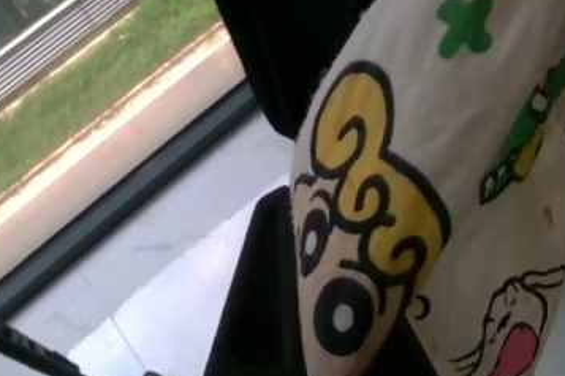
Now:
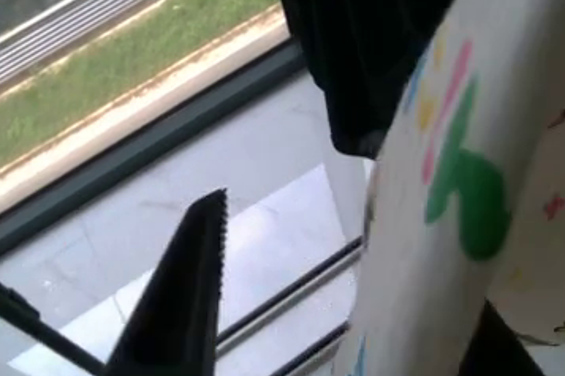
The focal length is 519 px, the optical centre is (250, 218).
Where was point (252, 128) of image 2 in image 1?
[223, 167]
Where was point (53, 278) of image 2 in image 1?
[64, 330]
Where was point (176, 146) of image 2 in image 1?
[157, 191]
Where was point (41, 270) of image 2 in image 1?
[52, 324]
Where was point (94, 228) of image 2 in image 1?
[94, 278]
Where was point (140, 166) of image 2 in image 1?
[127, 215]
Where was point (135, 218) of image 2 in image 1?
[131, 264]
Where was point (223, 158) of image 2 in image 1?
[202, 198]
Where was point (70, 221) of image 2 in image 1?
[70, 275]
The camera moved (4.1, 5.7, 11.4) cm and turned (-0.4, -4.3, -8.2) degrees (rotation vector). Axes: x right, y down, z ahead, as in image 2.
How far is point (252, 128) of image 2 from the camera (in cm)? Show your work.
Same point in image 1: (223, 167)
Lens distortion: small
With the camera's turn undone = (223, 167) rotated by (0.4, 4.3, 8.2) degrees = (270, 163)
Shift in y = 163 − 128 = 35 px
Pixels from centre = 163 − 218 = -55 px
Depth = (focal length × move down − pixels from centre × move ahead) ÷ shift = (519 × 5.7 − (-55) × 11.4) ÷ 35 = (2958.3 − (-627)) ÷ 35 = 3585.3 ÷ 35 = 102.4 cm
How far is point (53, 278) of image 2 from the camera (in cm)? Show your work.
Same point in image 1: (64, 330)
Lens distortion: small
With the camera's turn undone = (64, 330) rotated by (0.4, 4.3, 8.2) degrees = (94, 299)
Shift in x = 94 − 53 = 41 px
Pixels from centre = 94 − 250 = -156 px
Depth = (focal length × move right − pixels from centre × move ahead) ÷ shift = (519 × 4.1 − (-156) × 11.4) ÷ 41 = (2127.9 − (-1778.4)) ÷ 41 = 3906.3 ÷ 41 = 95.3 cm
